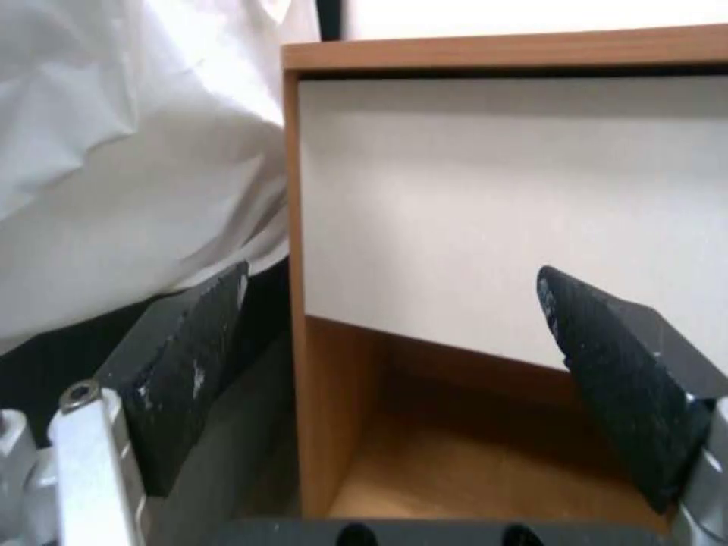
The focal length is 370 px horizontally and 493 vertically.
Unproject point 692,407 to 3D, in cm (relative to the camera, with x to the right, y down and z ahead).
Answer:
(6.3, 2.0, 7.0)

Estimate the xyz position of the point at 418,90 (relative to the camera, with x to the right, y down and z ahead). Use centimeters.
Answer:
(3.4, -8.7, 23.7)

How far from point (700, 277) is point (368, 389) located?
14.79 inches

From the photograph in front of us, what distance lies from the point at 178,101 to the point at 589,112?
263 mm

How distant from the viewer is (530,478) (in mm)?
453

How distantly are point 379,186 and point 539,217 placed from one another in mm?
105

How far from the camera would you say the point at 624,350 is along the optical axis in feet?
0.280

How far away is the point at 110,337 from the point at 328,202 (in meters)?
0.163

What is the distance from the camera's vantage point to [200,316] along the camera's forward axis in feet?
0.311

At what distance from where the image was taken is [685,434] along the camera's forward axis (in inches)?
2.79

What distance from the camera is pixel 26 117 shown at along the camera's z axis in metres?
0.144

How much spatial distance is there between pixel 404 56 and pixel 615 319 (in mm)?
176

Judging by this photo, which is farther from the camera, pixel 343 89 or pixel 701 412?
pixel 343 89

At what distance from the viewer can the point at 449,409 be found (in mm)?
553

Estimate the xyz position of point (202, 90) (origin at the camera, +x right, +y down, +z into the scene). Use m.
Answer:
(-0.122, -0.102, 0.278)

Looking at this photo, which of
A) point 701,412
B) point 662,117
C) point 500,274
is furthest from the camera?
point 500,274

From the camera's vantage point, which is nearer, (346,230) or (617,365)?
(617,365)

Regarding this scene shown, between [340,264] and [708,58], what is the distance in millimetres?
227

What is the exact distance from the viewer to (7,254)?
16.7 cm

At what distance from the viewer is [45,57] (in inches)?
5.67

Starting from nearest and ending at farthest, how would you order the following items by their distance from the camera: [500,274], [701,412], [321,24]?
[701,412] < [500,274] < [321,24]

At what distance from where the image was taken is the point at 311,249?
0.977 ft
